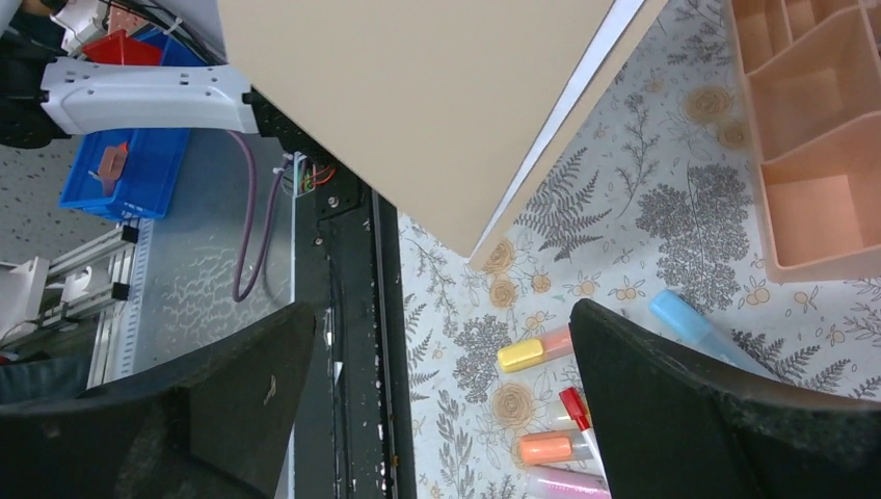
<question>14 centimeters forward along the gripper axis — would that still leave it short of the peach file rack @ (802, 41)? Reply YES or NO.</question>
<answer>YES</answer>
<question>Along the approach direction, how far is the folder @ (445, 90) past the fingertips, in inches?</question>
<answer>4.5 inches</answer>
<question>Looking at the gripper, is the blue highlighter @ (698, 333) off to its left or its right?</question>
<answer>right</answer>
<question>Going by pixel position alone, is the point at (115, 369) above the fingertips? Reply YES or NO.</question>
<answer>NO</answer>
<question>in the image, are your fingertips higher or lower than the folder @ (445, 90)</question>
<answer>lower</answer>
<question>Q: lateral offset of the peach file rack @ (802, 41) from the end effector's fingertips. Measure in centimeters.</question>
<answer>right 25.9 centimeters</answer>
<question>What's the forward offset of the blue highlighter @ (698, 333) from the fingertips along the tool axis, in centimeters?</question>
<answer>9.3 centimeters</answer>
